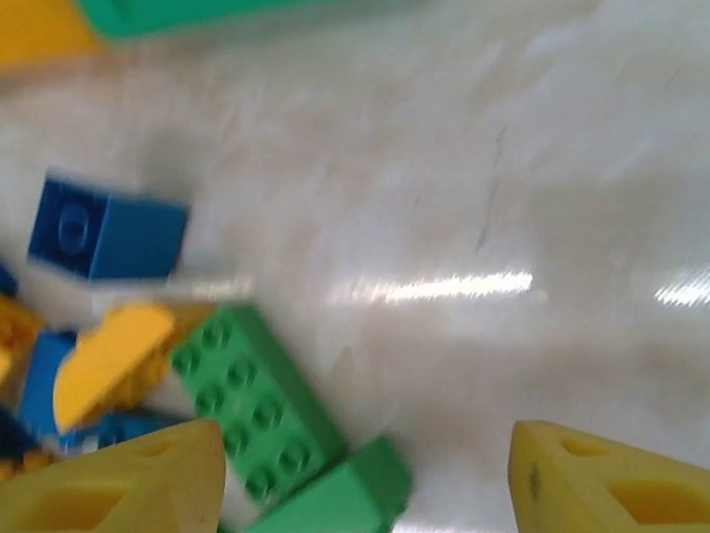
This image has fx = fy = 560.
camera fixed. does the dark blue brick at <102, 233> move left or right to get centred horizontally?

Right

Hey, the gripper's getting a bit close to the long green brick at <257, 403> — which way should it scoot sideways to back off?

Right

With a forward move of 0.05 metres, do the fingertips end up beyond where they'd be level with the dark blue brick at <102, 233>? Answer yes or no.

No

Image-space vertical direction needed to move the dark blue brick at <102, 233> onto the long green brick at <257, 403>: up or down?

Down

